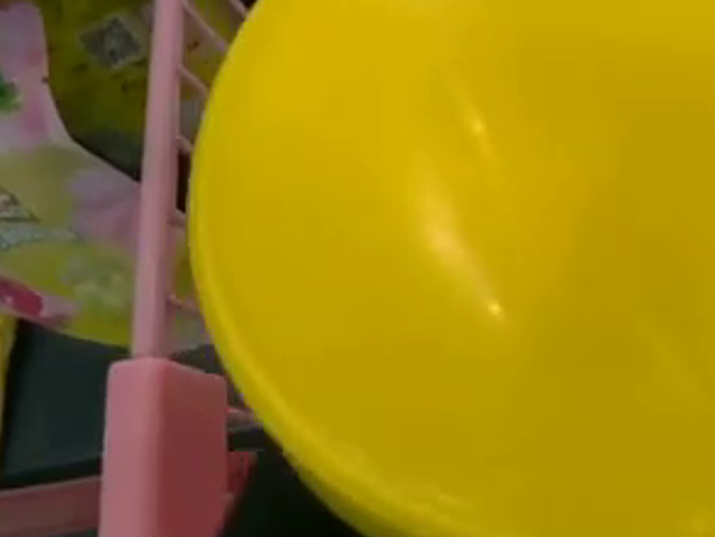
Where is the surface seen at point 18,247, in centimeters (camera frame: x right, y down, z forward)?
(-13.4, -0.9, 34.3)

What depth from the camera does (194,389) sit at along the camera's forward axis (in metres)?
0.174

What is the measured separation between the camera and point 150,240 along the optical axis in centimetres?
17.9

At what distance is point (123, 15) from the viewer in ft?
1.143

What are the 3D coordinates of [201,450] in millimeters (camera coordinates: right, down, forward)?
(-31, 37, 172)

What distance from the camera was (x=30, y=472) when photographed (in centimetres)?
43.6

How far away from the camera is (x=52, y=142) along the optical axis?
0.268m

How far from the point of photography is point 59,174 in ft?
0.926

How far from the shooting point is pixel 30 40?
0.828 ft

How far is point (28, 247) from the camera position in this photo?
341 millimetres

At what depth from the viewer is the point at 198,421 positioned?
0.173 metres
